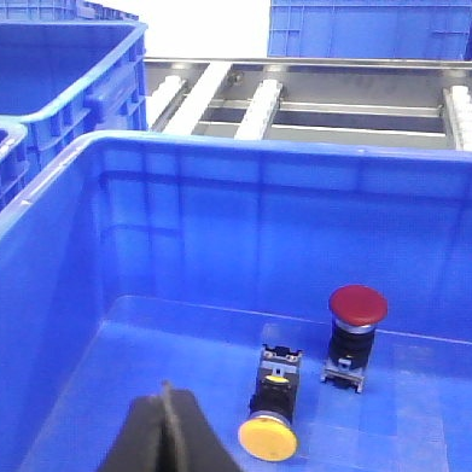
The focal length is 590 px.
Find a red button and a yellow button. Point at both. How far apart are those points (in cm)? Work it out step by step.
Red button: pixel (357, 304), depth ≈ 41.2 cm
Yellow button: pixel (267, 437), depth ≈ 39.6 cm
Gap across the image ≈ 10.9 cm
Depth gap = 41.2 − 39.6 = 1.6 cm
Straight-line distance = √(gap across the image² + depth gap²) = √(10.9² + 1.6²) = 11.0 cm
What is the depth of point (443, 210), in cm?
41.7
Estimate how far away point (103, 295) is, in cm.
52.1
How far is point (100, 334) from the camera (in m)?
0.511
